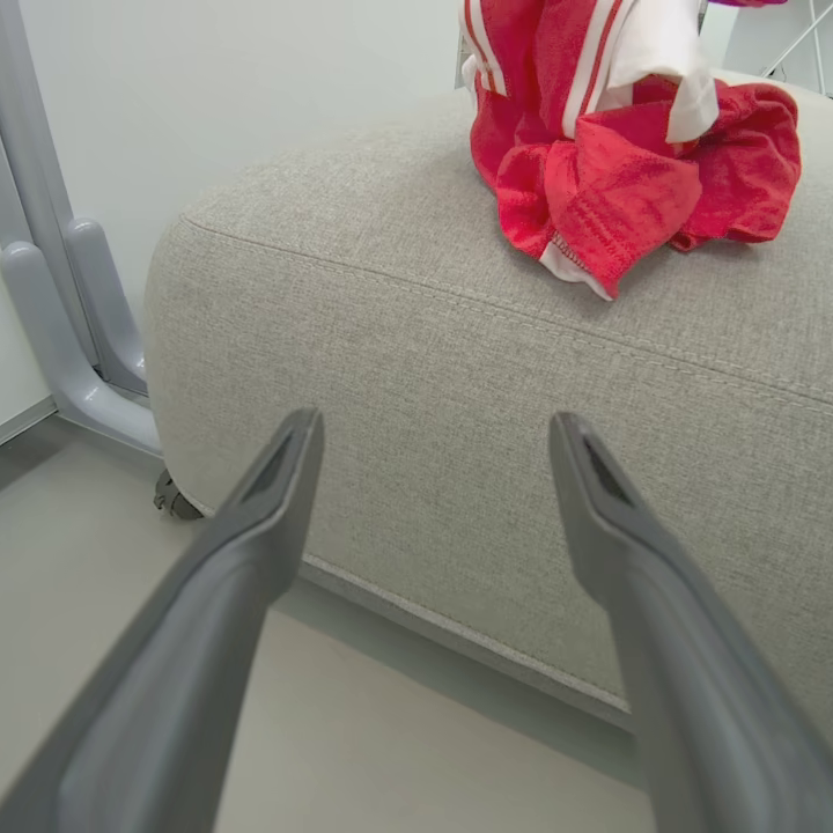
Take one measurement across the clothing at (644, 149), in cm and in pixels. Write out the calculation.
Actual span ≈ 16.5 cm
Edges: (472, 149), (797, 149)
Span in pixels = 797 − 472 = 325 px
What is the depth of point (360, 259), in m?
0.30
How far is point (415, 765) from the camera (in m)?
0.40
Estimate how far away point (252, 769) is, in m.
0.39
